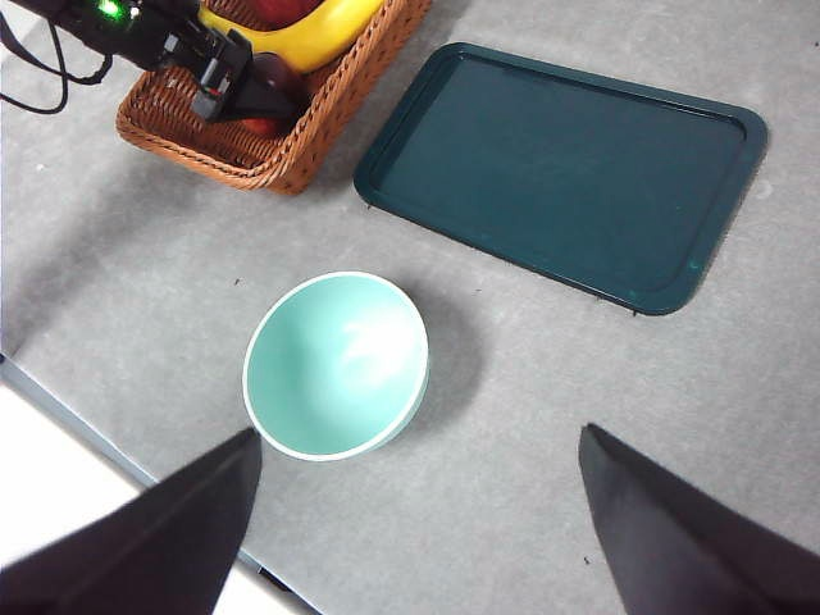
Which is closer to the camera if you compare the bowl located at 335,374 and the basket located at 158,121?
the bowl
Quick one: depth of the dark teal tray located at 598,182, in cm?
about 40.7 centimeters
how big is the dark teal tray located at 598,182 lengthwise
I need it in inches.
about 10.5 inches
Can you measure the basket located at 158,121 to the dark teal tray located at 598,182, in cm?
about 37.8 centimeters
